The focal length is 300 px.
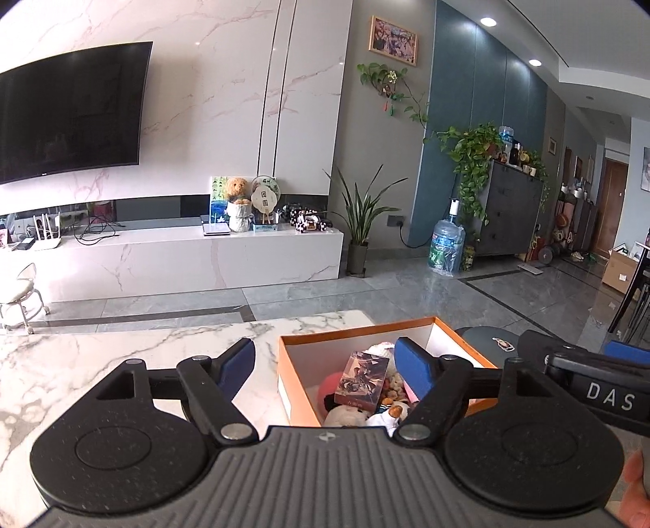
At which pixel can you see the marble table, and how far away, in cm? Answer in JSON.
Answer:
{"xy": [81, 358], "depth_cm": 43.8}

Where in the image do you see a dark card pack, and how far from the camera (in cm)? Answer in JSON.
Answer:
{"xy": [362, 384], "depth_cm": 38.9}

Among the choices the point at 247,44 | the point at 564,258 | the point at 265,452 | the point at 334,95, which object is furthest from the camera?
the point at 564,258

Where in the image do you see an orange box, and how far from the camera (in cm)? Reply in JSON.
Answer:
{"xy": [297, 402], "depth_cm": 36.4}

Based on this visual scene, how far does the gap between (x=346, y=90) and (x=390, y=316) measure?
149.7 centimetres

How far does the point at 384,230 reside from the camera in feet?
7.77

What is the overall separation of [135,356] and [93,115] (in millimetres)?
1431

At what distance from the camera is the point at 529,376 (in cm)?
7.7

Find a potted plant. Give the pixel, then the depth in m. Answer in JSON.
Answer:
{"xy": [360, 228], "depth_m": 1.977}

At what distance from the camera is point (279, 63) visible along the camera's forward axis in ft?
4.97

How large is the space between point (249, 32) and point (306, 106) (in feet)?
2.05

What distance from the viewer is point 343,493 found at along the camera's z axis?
4.6 centimetres

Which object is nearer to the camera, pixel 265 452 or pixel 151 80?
pixel 265 452

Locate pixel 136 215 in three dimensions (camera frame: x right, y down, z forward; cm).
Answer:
(-113.1, -33.5, 153.6)

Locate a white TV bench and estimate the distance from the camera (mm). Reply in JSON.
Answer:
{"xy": [195, 260], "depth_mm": 1530}

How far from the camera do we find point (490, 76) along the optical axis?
7.240ft

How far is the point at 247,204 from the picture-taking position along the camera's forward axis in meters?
1.64

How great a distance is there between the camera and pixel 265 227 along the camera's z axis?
5.721ft

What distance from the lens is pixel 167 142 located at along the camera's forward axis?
4.733ft

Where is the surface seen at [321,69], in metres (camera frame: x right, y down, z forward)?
(-0.028, -1.296, 1.634)

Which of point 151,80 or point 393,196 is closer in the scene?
point 151,80

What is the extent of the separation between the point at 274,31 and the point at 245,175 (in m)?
0.96
